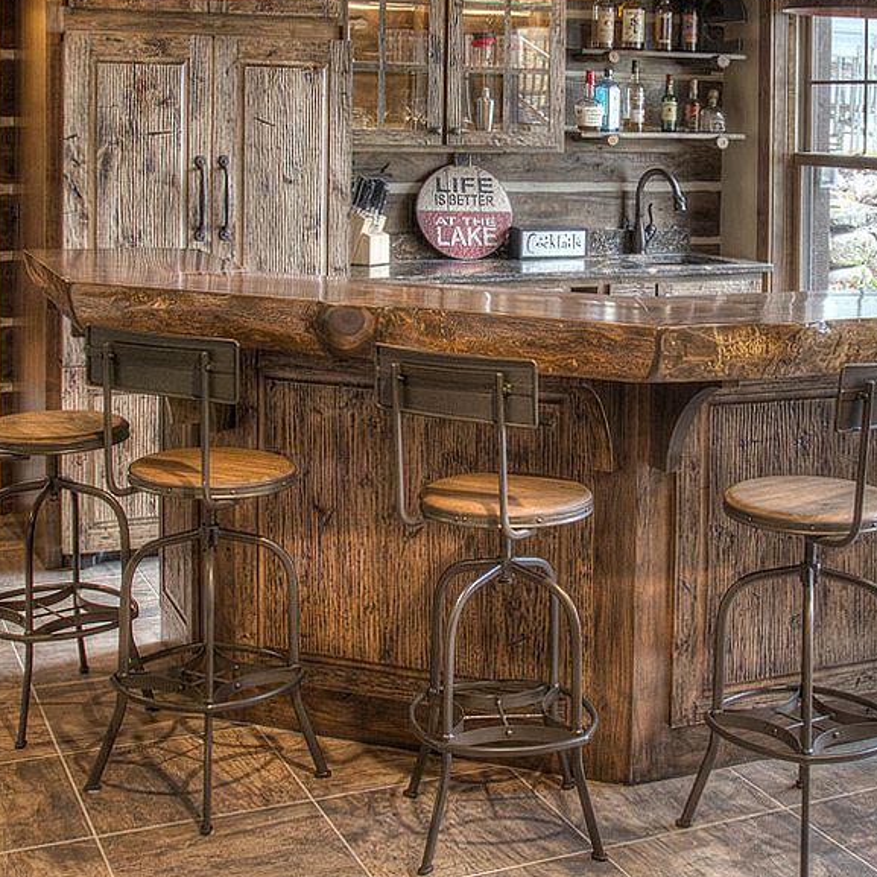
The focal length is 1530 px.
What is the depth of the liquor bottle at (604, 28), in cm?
683.2
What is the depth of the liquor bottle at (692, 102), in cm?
702.3
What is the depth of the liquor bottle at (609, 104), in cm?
683.2
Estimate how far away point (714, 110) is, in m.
7.039
